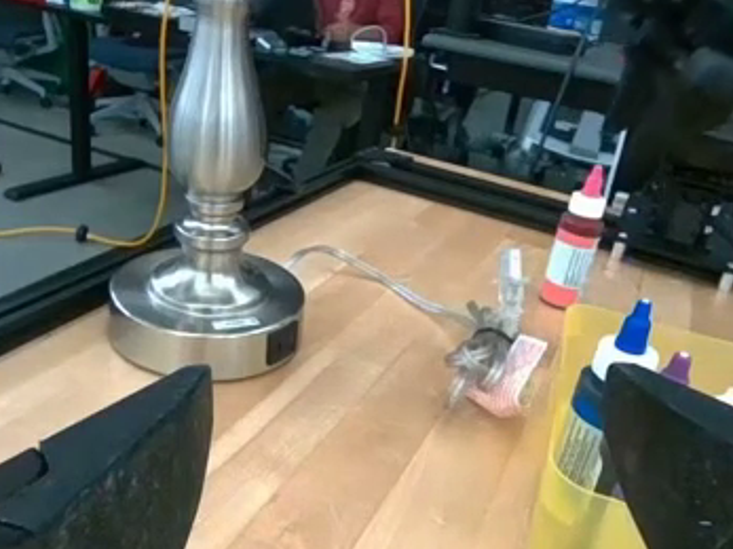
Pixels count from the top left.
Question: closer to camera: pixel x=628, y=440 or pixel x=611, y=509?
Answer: Pixel x=628, y=440 sits closer.

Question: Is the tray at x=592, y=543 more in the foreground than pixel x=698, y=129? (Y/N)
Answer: Y

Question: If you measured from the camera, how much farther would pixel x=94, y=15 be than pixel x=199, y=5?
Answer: by 151.2 centimetres

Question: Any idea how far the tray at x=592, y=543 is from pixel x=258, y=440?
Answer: The distance is about 17.4 centimetres.

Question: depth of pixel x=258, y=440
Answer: Looks like 36.1 centimetres.

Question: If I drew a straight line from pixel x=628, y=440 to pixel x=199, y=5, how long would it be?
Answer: Somewhere around 34.2 centimetres.

